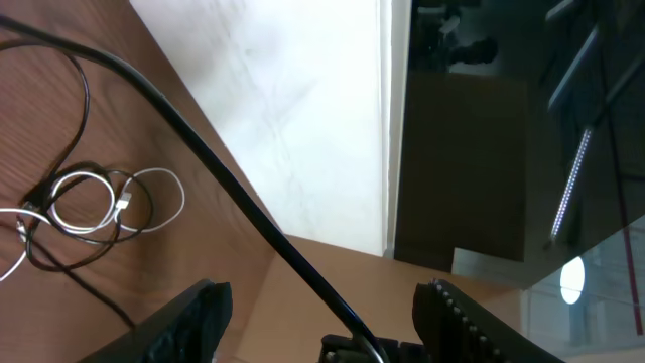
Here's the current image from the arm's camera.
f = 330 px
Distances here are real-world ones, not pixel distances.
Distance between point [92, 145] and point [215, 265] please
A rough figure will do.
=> Roughly 17 inches.
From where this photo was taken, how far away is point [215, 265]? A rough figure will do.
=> Estimated at 31 inches.
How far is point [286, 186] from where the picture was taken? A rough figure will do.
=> That's 33 inches.
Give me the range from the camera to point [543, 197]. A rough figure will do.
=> Estimated at 26 inches.
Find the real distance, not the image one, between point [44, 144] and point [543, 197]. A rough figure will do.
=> 33 inches
